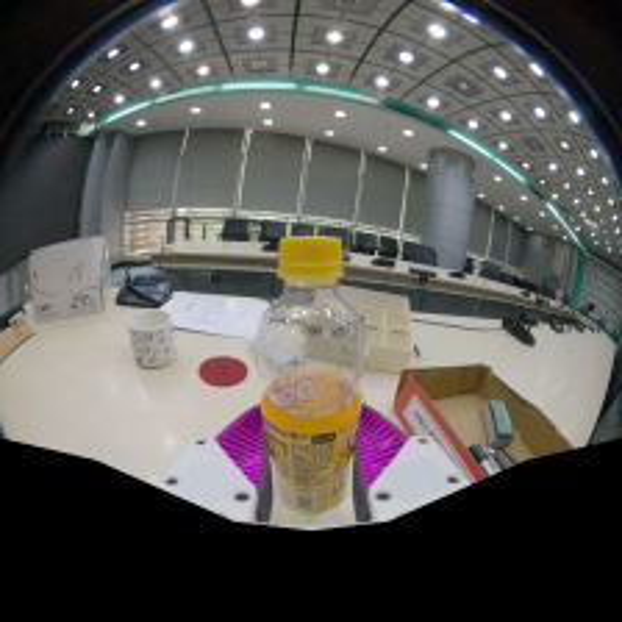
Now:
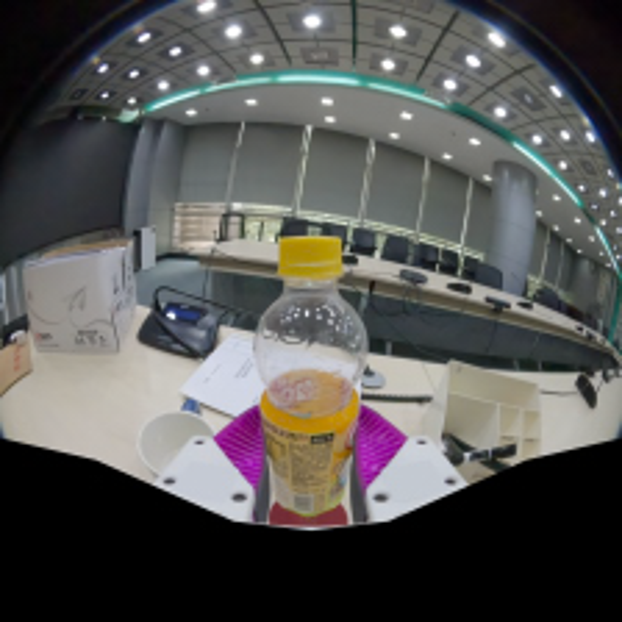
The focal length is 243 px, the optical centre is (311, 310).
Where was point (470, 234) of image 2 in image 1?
[408, 220]
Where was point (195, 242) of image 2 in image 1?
[144, 250]
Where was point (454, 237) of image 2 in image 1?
[391, 224]
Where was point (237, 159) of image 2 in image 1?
[181, 166]
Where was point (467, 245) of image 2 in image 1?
[406, 231]
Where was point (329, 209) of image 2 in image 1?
[268, 207]
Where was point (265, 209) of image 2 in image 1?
[207, 212]
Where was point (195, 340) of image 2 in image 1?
[157, 295]
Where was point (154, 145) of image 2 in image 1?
[106, 157]
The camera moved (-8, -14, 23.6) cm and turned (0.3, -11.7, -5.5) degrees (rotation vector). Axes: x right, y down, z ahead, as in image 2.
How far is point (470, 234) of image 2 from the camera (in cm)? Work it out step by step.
Match in image 1: (408, 220)
Lens distortion: too large to triangulate
Estimated depth ≈ 501.5 cm
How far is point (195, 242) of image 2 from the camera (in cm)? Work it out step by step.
Match in image 1: (144, 250)
Lens distortion: too large to triangulate
Estimated depth ≈ 474.2 cm
